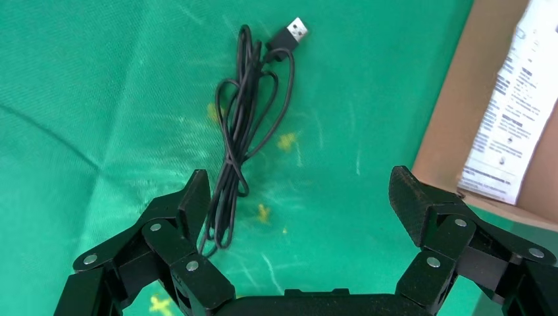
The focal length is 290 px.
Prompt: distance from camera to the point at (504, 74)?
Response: About 0.284 m.

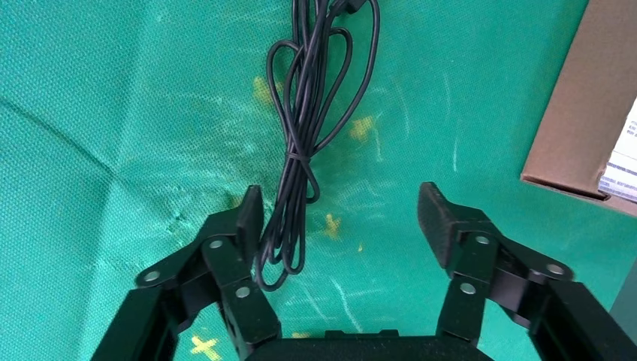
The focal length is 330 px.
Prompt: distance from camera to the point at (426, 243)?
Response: About 0.212 m.

